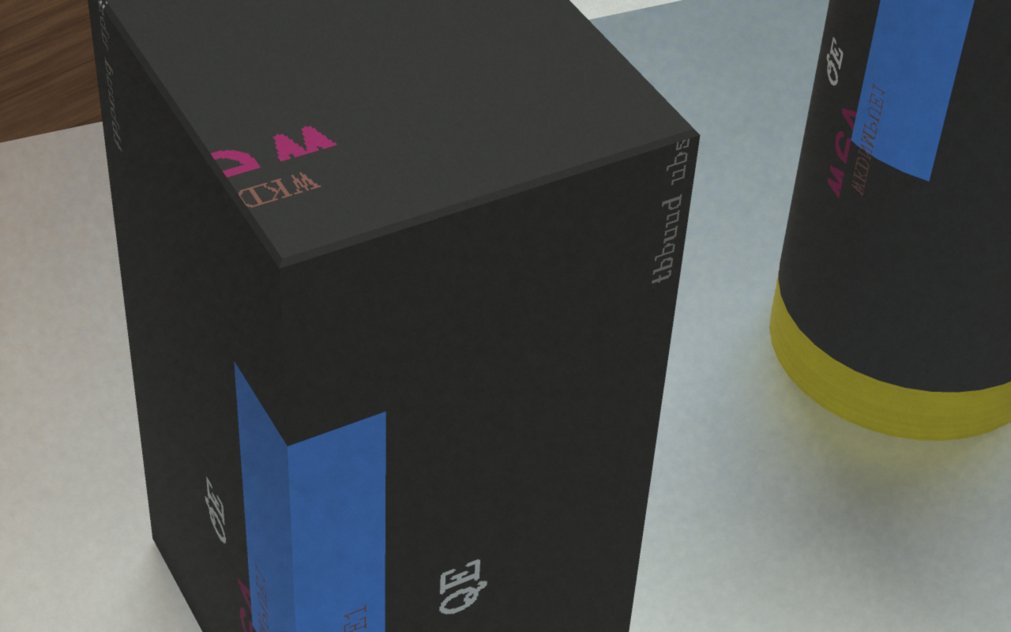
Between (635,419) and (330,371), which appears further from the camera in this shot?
(635,419)

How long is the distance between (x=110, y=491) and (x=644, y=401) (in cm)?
13.6

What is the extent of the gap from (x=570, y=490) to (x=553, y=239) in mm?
58

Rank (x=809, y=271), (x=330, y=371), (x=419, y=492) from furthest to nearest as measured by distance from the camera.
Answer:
(x=809, y=271)
(x=419, y=492)
(x=330, y=371)

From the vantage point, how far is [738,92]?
51.0cm

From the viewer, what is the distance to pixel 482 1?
0.30 metres

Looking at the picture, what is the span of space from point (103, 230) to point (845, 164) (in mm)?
177

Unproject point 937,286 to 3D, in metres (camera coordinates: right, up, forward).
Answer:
(0.087, 0.006, 0.392)

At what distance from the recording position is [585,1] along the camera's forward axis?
54.3 centimetres

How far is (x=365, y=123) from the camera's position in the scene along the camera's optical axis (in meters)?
0.28

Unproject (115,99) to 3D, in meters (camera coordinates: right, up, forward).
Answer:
(-0.061, 0.034, 0.307)

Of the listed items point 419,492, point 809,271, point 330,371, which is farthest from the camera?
point 809,271

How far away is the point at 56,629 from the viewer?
37.5 centimetres

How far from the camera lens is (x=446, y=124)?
278 mm

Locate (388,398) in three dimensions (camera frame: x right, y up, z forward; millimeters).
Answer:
(-17, -12, 283)

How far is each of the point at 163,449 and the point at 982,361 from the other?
169 millimetres

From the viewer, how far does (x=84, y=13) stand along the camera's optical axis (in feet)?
3.01

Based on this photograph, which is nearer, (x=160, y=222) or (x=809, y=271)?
(x=160, y=222)

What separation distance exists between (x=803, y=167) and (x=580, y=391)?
12.3cm

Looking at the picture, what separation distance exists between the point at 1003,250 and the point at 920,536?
62 mm

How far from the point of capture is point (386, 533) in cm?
30.4

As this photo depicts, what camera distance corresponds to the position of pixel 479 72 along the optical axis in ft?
0.94
